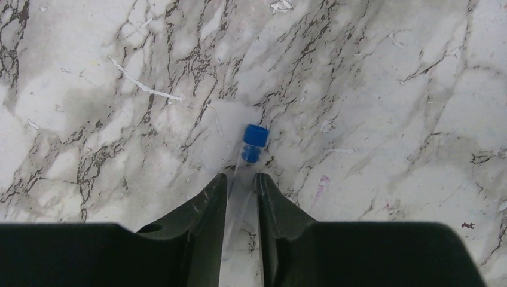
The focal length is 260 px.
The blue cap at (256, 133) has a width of 1.3cm.
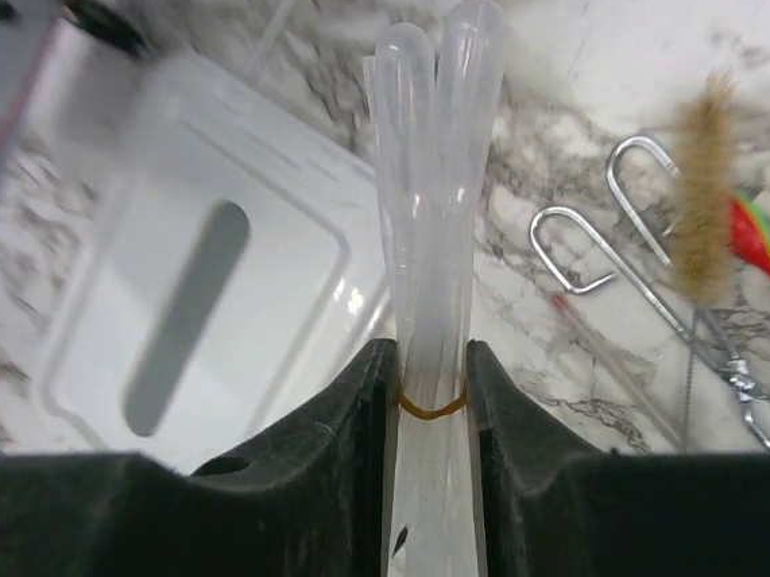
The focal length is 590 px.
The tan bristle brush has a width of 2.5cm.
